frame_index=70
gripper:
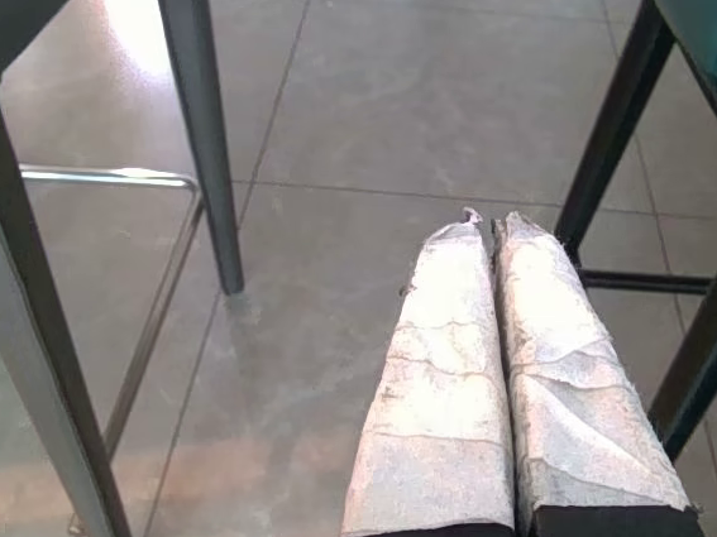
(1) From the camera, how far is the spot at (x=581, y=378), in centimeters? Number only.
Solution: 9.7
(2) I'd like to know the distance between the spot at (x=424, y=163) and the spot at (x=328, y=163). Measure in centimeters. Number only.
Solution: 14.9
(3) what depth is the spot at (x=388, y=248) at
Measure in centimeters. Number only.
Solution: 114.6
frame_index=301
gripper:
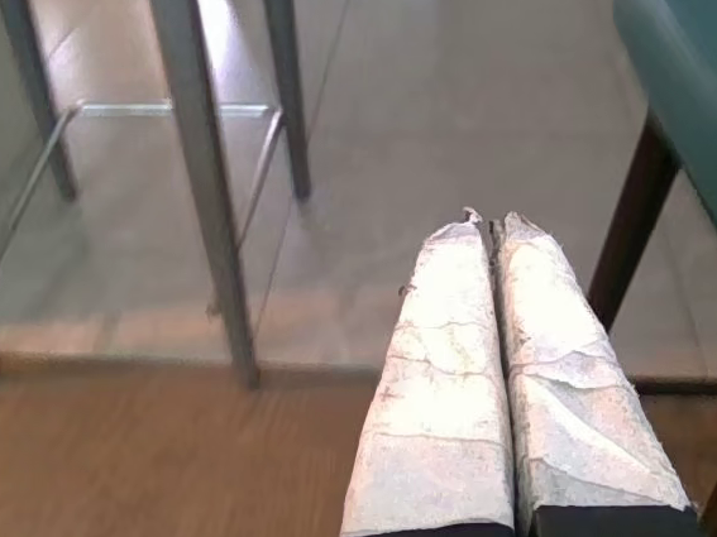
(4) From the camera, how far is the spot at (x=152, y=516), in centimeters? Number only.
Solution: 93.2
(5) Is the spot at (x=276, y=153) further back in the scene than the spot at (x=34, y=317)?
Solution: yes
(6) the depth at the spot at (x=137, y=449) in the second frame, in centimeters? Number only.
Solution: 100.3
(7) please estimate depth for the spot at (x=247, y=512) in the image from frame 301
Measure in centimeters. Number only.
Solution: 93.2
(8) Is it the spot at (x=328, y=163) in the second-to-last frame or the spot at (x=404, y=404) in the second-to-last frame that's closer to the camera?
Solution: spot at (x=404, y=404) in the second-to-last frame
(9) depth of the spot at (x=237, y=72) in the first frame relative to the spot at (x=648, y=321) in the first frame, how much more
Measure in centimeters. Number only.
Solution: 42.9
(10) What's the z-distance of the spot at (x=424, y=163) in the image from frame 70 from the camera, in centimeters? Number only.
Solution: 128.5
